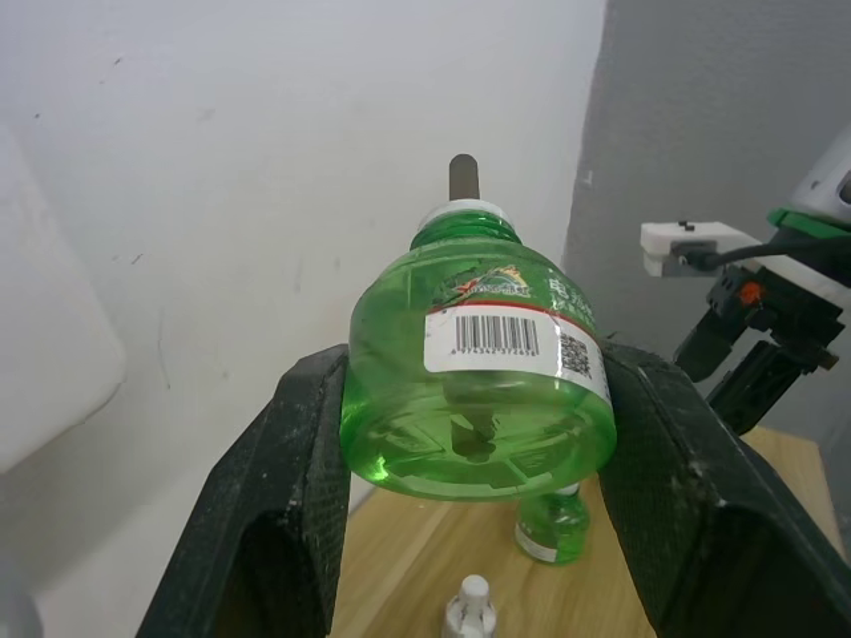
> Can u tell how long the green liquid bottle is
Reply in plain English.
About 6.2 cm.
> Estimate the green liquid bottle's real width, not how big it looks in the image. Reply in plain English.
Something like 3.9 cm.
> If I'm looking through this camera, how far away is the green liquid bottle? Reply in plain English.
The green liquid bottle sits about 7.0 cm away.
